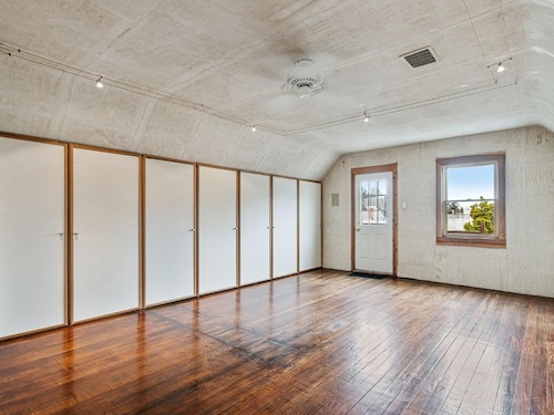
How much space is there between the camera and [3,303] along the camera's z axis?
3357 mm

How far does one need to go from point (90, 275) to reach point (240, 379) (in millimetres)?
2580

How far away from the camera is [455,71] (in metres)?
3.05

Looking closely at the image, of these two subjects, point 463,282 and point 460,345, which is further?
point 463,282

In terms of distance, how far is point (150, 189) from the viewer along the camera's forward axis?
4584mm

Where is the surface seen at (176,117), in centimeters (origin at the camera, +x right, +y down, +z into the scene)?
(-130, -117, 424)

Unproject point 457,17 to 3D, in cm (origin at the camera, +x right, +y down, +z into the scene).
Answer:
(124, -131, 220)

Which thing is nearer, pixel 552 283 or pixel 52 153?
pixel 52 153

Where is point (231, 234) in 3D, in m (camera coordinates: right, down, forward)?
(-0.80, 0.47, 5.67)

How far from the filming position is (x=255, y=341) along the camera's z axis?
326 cm

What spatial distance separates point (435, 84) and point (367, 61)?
1023mm

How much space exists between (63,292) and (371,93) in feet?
13.9

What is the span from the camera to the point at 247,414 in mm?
2048

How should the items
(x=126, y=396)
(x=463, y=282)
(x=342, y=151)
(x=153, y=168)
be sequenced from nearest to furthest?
(x=126, y=396) < (x=153, y=168) < (x=463, y=282) < (x=342, y=151)

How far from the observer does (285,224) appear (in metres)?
6.74

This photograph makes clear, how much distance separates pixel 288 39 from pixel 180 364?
2.82 m

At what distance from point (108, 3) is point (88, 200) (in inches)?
101

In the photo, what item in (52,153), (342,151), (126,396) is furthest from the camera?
(342,151)

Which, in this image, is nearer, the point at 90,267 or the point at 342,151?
the point at 90,267

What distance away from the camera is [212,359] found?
2.86 meters

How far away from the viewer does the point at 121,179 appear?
14.1ft

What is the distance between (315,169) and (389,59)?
4.40m

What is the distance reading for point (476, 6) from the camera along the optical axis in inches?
81.7
